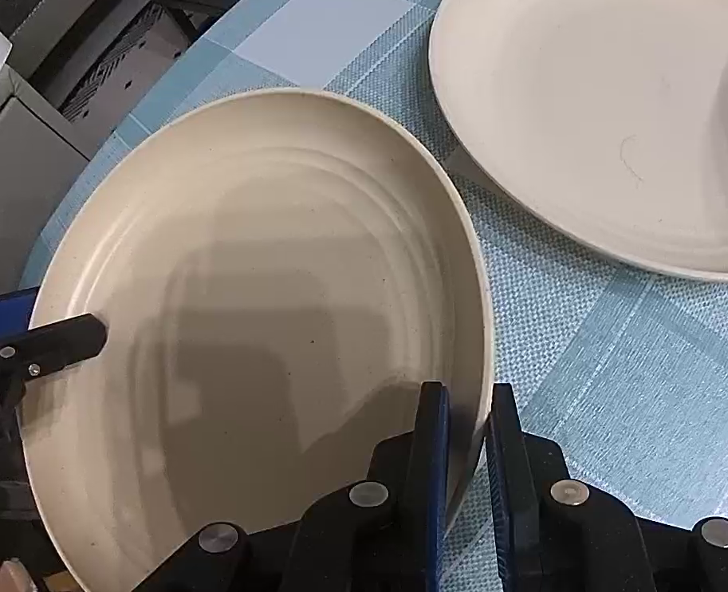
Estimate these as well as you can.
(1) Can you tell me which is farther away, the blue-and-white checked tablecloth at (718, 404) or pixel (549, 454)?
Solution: the blue-and-white checked tablecloth at (718, 404)
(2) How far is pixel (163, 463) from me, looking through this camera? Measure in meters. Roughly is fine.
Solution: around 0.17 m
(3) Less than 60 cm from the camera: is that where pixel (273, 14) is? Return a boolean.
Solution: true
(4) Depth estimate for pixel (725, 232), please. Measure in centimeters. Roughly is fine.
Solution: around 14 cm
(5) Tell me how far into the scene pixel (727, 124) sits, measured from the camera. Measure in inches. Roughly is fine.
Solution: around 6 in
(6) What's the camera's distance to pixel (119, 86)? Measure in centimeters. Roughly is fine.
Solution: around 105 cm
